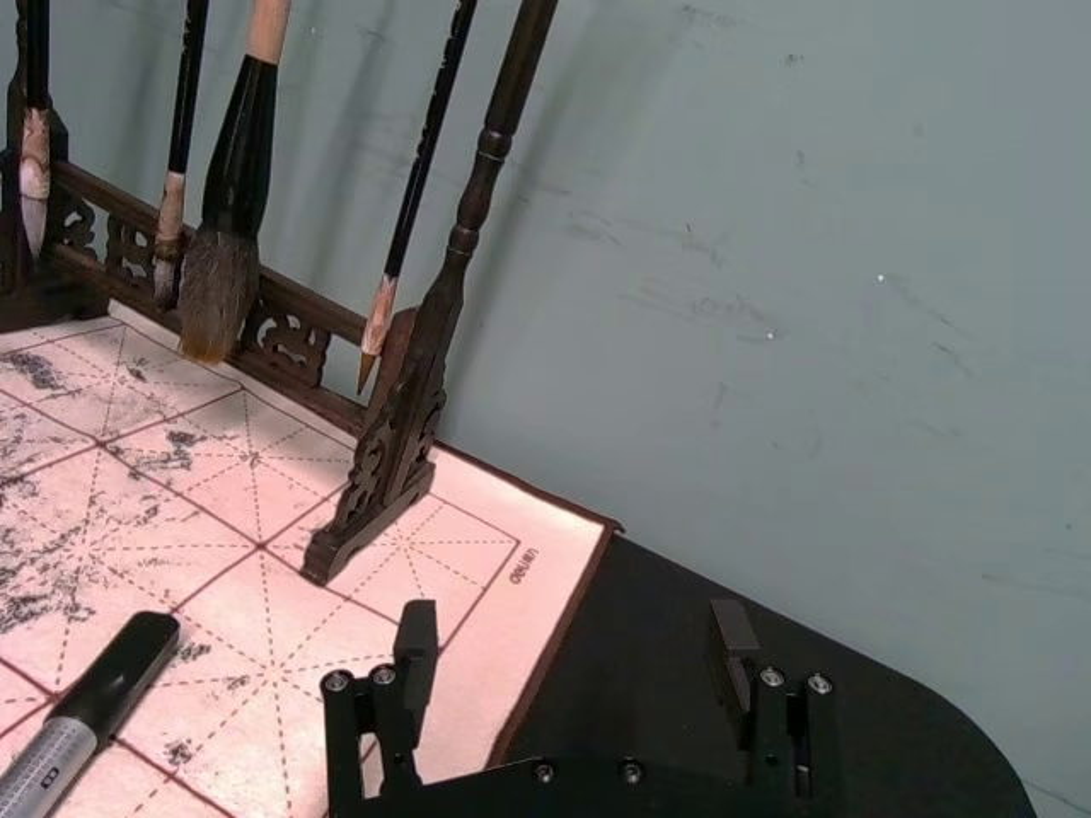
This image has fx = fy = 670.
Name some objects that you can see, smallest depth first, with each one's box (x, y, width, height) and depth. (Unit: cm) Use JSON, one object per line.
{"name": "black and gray marker", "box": [0, 612, 181, 206], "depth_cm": 20.6}
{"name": "calligraphy brush", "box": [179, 0, 111, 365], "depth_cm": 29.5}
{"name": "calligraphy brush", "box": [153, 0, 55, 310], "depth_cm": 31.3}
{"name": "calligraphy practice mat", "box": [0, 305, 603, 513], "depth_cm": 32.0}
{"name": "calligraphy brush", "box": [19, 0, 32, 259], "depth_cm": 33.1}
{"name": "wooden brush stand", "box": [0, 0, 557, 585], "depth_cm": 43.5}

